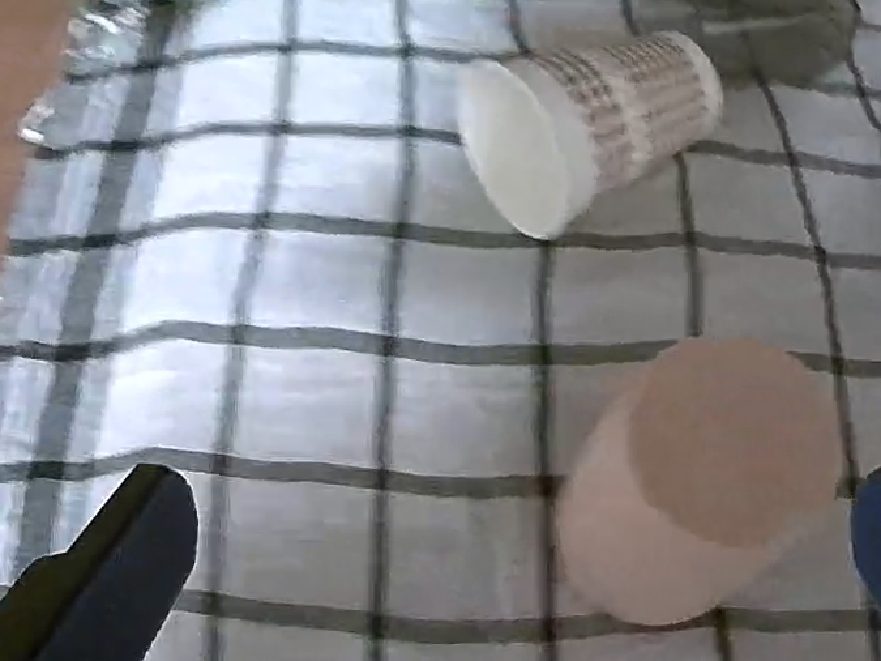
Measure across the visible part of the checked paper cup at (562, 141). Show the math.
Real size: about 11.0 cm
Opposite edges: (466, 157), (721, 116)
Size in the image = sqrt((721 - 466)^2 + (157 - 116)^2) = 258 px
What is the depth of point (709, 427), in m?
0.187
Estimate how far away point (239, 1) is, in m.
0.406
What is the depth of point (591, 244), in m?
0.333
